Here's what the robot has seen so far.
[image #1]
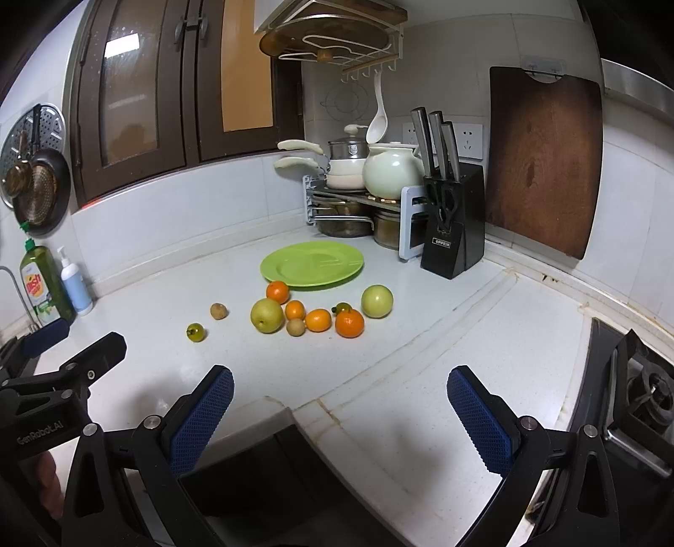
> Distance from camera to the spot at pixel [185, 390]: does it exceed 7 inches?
yes
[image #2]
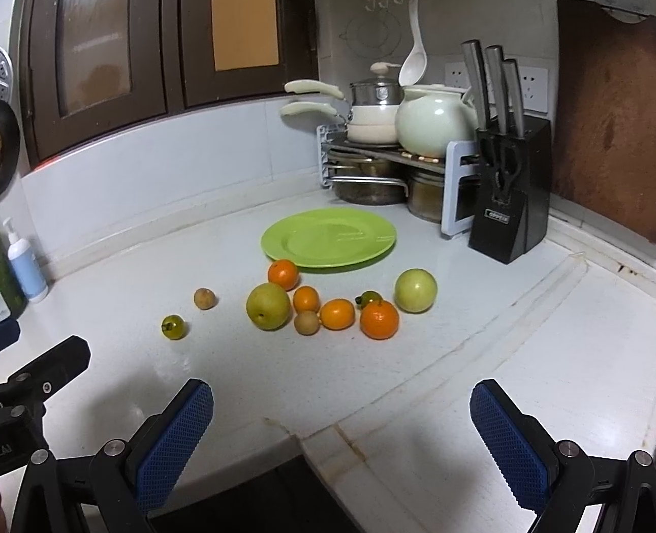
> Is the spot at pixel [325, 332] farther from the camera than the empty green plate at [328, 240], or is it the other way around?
My answer is the empty green plate at [328, 240].
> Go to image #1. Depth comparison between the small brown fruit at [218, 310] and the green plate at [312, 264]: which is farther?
The green plate sits farther back.
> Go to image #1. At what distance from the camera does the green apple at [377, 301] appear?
Somewhere near 14.9 inches.
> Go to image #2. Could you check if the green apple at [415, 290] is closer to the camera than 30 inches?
yes
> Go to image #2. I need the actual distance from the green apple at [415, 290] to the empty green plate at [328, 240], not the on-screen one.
Somewhere around 9.0 inches.
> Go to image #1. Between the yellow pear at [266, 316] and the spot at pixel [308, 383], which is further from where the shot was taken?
The yellow pear at [266, 316] is the more distant one.
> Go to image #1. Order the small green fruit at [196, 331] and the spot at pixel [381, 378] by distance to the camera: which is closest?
the spot at pixel [381, 378]
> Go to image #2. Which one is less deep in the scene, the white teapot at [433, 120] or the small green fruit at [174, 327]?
The small green fruit, by the look of it.
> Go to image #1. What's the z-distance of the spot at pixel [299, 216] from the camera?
The camera is 31.8 inches from the spot at pixel [299, 216].
